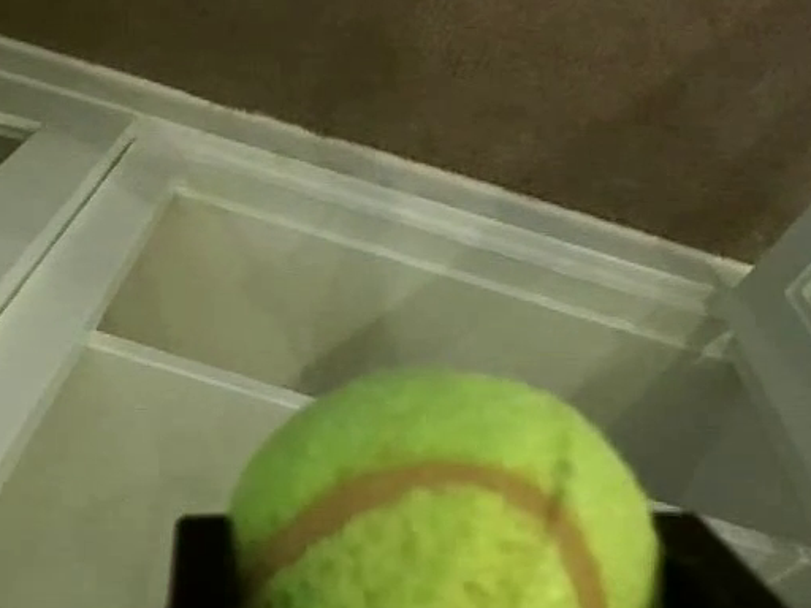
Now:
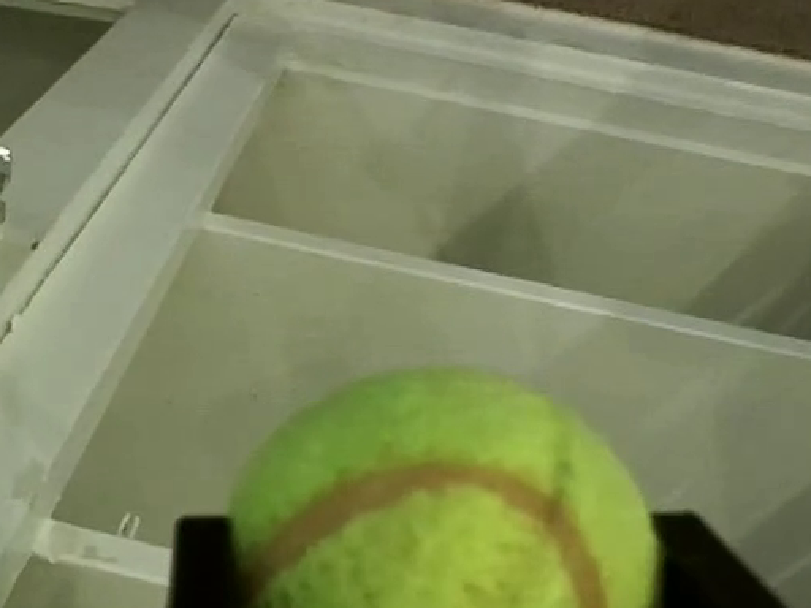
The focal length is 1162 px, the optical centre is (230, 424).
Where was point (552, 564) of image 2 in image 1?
moved
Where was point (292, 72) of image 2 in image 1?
[182, 197]
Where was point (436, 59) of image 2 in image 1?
[312, 199]
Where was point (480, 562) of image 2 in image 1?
moved
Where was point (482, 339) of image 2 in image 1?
hidden
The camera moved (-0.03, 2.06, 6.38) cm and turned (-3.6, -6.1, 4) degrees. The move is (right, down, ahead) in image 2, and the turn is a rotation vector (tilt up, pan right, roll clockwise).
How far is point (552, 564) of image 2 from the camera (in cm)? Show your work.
Same point in image 1: it moved, so can't triangulate
Depth by eye ≈ 14.0 cm
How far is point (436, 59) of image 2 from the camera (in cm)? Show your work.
Same point in image 1: (312, 199)
Lens distortion: small
With the camera's turn undone = (312, 199) rotated by (3.6, 6.1, -4) degrees = (421, 109)
Disparity in y = 109 − 59 = 50 px
Pixels from centre = 109 − 424 = -315 px
Depth = (focal length × move down − pixels from centre × move ahead) ÷ disparity = (1162 × 2.06 − (-315) × 6.38) ÷ 50 = (2393.72 − (-2009.7)) ÷ 50 = 4403.42 ÷ 50 = 88.1 cm
